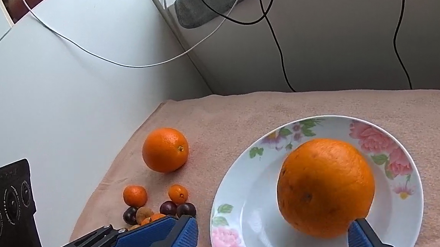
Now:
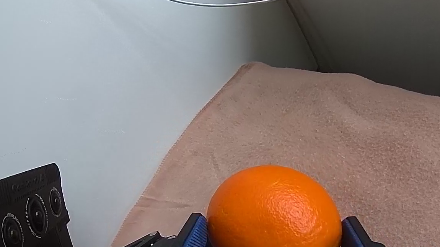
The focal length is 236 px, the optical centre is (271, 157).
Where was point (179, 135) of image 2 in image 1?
[123, 146]
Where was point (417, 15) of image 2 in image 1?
[258, 50]
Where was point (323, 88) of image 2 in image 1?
[196, 105]
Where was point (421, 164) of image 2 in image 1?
[231, 124]
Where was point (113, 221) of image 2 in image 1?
[82, 201]
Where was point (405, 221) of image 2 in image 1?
[219, 149]
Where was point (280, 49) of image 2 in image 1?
[186, 91]
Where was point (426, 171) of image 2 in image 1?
[232, 126]
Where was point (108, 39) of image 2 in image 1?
[84, 86]
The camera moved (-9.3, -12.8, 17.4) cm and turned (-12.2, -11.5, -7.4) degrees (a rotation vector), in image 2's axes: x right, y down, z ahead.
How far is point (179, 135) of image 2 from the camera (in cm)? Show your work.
In image 1: (123, 146)
Lens distortion: too large to triangulate
Depth ≈ 30.2 cm
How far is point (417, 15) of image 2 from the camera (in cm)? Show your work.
In image 1: (258, 50)
Lens distortion: too large to triangulate
Depth ≈ 21.5 cm
